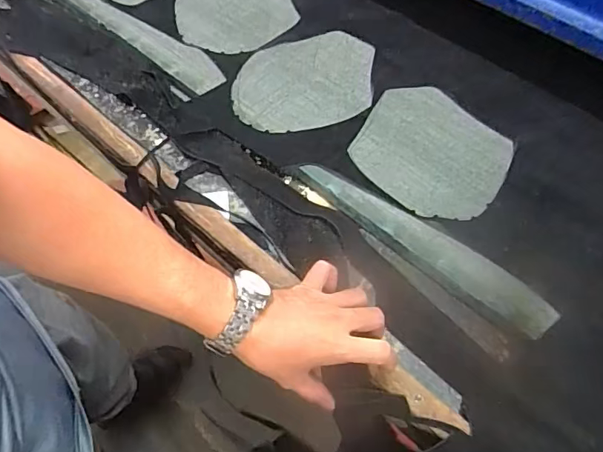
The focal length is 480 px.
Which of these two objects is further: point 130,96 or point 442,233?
point 130,96

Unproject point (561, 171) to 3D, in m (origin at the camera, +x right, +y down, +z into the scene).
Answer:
(0.328, -0.069, 0.616)

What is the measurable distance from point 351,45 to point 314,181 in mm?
264

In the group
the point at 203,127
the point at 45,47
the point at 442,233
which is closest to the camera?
the point at 442,233

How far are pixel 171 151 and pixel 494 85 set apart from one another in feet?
1.505

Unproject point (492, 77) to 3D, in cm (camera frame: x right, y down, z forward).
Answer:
(27.6, -21.5, 70.9)

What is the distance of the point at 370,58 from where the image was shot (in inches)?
28.67

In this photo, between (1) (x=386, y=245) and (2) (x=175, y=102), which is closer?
(1) (x=386, y=245)

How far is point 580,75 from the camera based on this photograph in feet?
2.683

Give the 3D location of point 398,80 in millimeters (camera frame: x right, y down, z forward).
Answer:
(141, -211, 710)

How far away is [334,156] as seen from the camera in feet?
2.017

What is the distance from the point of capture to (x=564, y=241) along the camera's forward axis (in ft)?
1.822

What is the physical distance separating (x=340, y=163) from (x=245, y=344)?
0.287 meters

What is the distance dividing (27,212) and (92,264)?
0.055 m

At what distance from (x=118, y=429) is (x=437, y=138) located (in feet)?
3.619

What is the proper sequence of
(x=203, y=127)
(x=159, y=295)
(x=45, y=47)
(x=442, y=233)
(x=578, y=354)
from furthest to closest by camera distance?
(x=45, y=47), (x=203, y=127), (x=442, y=233), (x=578, y=354), (x=159, y=295)

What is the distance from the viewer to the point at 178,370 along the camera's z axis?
132.5cm

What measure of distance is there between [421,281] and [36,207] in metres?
0.393

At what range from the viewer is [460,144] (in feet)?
2.094

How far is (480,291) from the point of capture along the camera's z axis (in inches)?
20.63

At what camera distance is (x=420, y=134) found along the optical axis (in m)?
0.649

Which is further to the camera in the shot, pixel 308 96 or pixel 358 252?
pixel 308 96

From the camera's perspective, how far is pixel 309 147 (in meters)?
0.626
